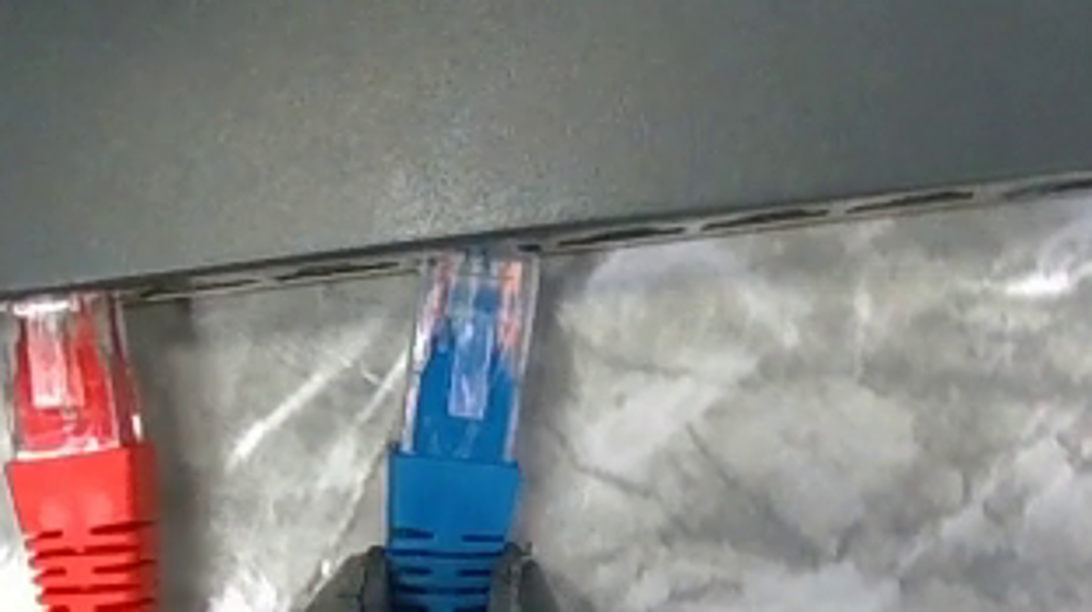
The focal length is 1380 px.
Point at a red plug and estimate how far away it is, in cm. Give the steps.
Location: (85, 484)
Endpoints: (28, 549), (154, 520)
Size in pixels = √((154 − 28)² + (549 − 520)²) = 129 px
Real size ≈ 1.3 cm
Distance from the camera = focal length × real size / size in pixels = 1380 × 1.3 / 129 = 13.9 cm
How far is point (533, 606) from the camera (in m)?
0.126
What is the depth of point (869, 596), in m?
0.150
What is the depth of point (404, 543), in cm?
14.2
